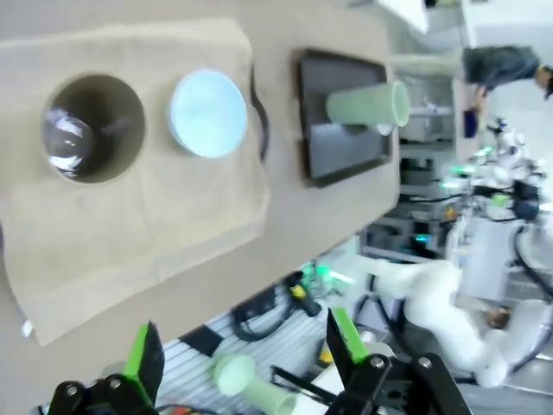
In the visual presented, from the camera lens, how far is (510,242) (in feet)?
6.272

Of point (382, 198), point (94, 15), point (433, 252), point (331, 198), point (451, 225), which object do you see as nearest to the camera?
point (94, 15)

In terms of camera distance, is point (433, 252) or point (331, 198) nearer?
point (331, 198)

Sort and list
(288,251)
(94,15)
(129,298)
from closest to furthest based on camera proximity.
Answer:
(94,15) → (129,298) → (288,251)

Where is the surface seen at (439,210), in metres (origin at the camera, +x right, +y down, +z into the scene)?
(1.228, -0.028, 2.048)

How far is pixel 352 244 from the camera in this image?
3.519 ft

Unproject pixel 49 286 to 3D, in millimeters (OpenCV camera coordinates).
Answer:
(-262, 86, 303)

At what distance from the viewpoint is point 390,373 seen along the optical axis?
0.090 m

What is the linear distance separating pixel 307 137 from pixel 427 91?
324.9cm

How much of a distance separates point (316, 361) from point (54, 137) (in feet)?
3.514

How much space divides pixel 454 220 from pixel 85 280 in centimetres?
244.2

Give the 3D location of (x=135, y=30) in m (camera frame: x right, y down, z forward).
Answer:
(-0.176, -0.240, 0.336)

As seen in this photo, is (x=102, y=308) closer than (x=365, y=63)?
Yes

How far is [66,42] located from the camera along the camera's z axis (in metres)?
0.275

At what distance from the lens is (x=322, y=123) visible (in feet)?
2.091

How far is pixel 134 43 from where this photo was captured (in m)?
0.335

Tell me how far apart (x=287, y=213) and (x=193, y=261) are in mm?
217

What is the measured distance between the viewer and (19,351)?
0.914 ft

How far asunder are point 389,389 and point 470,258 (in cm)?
252.4

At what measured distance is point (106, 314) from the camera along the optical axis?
372mm

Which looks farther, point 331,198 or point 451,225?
point 451,225

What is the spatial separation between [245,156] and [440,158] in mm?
1992

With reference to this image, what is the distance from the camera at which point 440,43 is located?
9.871 feet
